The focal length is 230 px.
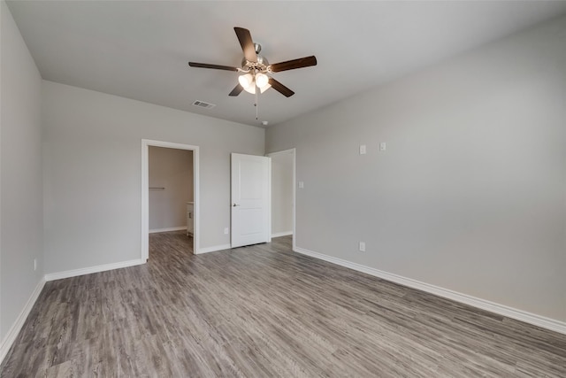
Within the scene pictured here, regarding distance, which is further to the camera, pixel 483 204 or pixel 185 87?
pixel 185 87

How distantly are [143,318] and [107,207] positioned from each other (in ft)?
7.12

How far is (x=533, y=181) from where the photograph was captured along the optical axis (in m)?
2.19

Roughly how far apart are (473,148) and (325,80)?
6.36 feet

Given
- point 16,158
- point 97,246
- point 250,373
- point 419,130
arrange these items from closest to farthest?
1. point 250,373
2. point 16,158
3. point 419,130
4. point 97,246

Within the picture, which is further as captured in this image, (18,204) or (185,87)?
(185,87)

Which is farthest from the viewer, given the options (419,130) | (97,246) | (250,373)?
(97,246)

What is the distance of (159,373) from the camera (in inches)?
63.0

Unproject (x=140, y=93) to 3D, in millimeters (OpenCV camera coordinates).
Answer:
(-2232, -1493, 3574)

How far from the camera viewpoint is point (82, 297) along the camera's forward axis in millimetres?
2725

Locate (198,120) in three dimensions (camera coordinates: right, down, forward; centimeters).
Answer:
(-169, -136, 457)

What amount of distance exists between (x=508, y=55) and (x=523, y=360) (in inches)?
108

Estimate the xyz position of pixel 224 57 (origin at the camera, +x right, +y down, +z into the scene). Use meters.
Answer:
(-0.67, -1.49, 2.61)

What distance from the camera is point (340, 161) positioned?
3.88 meters

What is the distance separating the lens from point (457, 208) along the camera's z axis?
8.66 ft

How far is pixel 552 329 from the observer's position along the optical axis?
208 cm

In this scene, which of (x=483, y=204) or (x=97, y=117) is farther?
(x=97, y=117)

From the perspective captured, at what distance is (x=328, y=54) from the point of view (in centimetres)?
255

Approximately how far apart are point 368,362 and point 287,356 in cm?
60

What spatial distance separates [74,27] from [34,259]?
2573mm

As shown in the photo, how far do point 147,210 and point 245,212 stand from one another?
1.91 metres

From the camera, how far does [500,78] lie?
2.36 metres

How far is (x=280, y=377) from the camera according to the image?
1.57 meters
